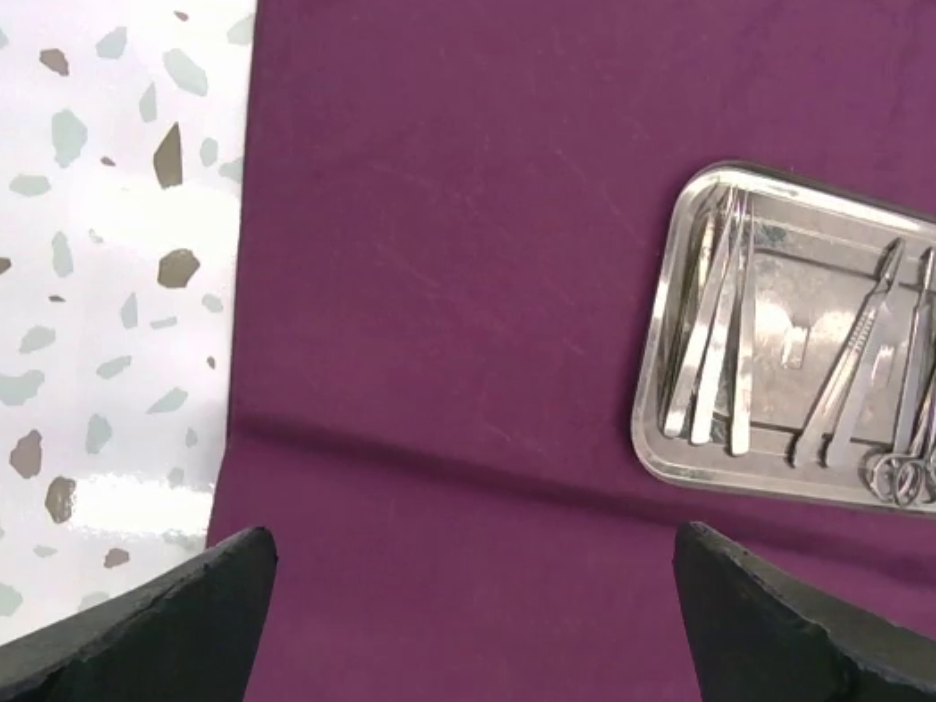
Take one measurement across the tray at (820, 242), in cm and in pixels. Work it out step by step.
True span ≈ 16.6 cm
Opposite edges: (799, 496), (872, 202)
Span in the image = √((872 - 799)² + (496 - 202)²) = 303 px
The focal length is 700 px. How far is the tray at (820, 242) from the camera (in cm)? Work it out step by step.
Depth = focal length × true span / span in the image = 700 × 16.6 / 303 = 38.3 cm
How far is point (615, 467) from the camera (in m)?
0.36
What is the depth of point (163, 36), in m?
0.28
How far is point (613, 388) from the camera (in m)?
0.35
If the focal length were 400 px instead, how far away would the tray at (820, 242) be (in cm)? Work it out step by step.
Depth = focal length × true span / span in the image = 400 × 16.6 / 303 = 21.9 cm
